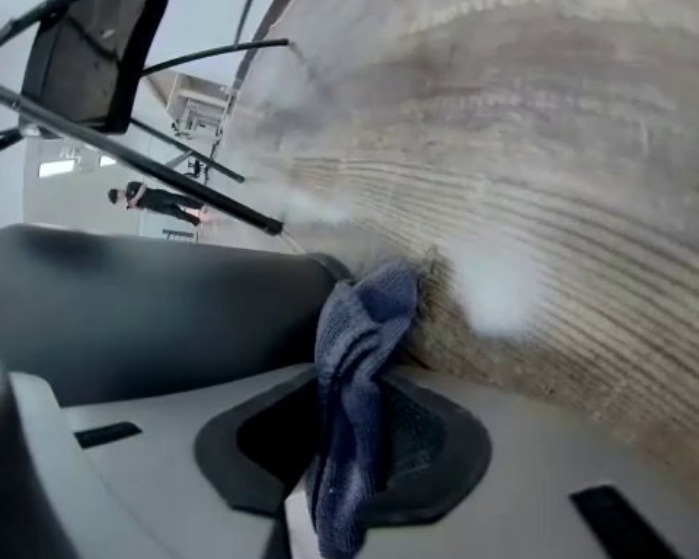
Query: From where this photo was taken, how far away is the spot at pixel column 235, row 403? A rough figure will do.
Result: 6cm.
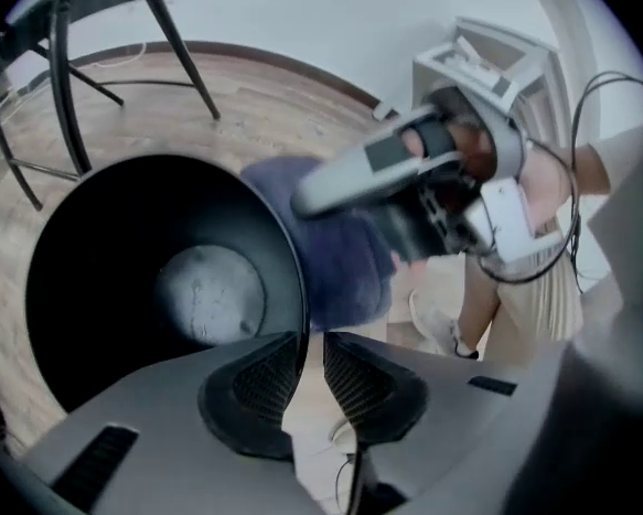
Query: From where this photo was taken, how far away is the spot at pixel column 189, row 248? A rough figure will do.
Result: 13cm.
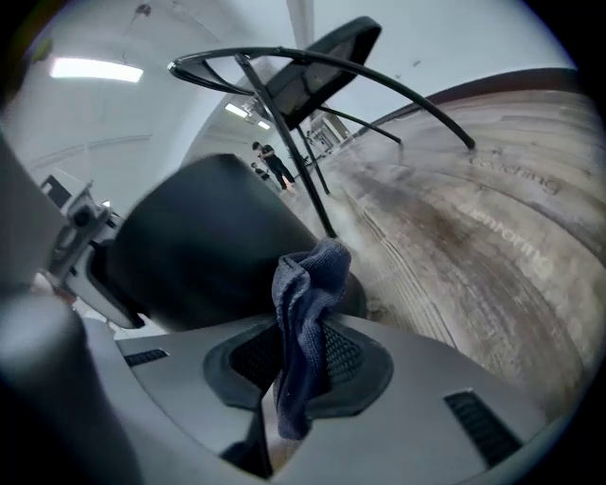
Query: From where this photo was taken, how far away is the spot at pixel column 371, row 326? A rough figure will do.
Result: 7cm.
